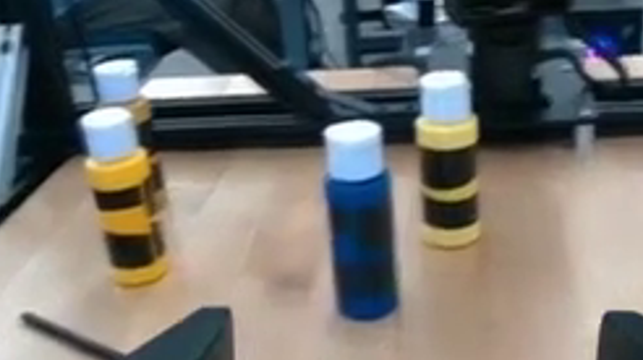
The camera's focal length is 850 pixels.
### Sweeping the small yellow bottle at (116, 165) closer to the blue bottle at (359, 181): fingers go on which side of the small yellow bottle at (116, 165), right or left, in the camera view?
left

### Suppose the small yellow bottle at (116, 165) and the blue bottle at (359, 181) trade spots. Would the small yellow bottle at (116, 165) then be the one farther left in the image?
no

